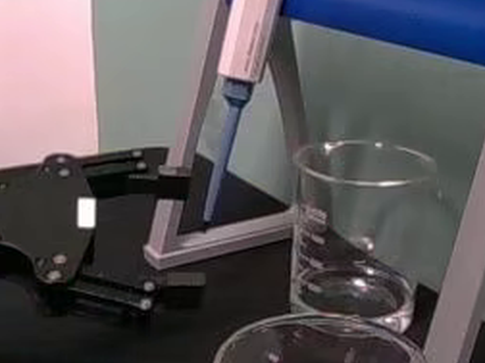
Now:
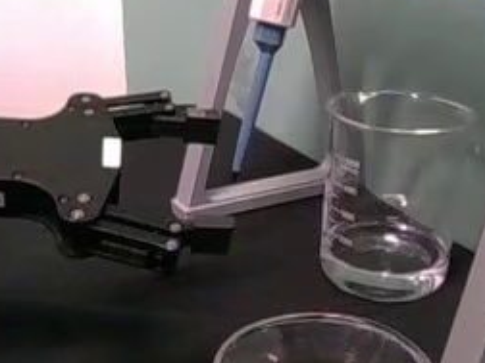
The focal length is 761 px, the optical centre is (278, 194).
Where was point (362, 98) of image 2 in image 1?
[328, 148]
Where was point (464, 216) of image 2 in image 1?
[429, 258]
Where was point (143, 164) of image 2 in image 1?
[116, 217]
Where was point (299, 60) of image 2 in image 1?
[267, 105]
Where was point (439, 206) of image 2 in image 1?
[404, 249]
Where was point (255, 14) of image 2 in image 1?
[223, 70]
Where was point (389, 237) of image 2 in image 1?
[357, 281]
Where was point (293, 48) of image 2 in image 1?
[261, 98]
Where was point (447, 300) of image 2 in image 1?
[412, 343]
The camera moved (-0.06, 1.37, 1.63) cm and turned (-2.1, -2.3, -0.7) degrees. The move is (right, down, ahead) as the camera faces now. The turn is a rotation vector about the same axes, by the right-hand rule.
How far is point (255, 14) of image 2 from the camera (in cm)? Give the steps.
Same point in image 1: (223, 70)
Lens distortion: small
With the camera's turn undone = (223, 70) rotated by (2.1, 2.3, 0.7) degrees = (255, 41)
Shift in y = 41 - 14 = 27 px
Pixels from centre = 41 - 194 = -153 px
Depth = (focal length · move down - pixels from centre · move ahead) / shift = (761 · 1.37 - (-153) · 1.63) / 27 = (1042.57 - (-249.39)) / 27 = 1291.96 / 27 = 47.9 cm
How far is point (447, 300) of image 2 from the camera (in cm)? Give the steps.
Same point in image 1: (412, 343)
Lens distortion: small
With the camera's turn undone = (412, 343) rotated by (2.1, 2.3, 0.7) degrees = (441, 317)
Shift in y = 317 - 300 = 17 px
Pixels from centre = 317 - 194 = 123 px
Depth = (focal length · move down - pixels from centre · move ahead) / shift = (761 · 1.37 - 123 · 1.63) / 17 = (1042.57 - 200.49) / 17 = 842.08 / 17 = 49.5 cm
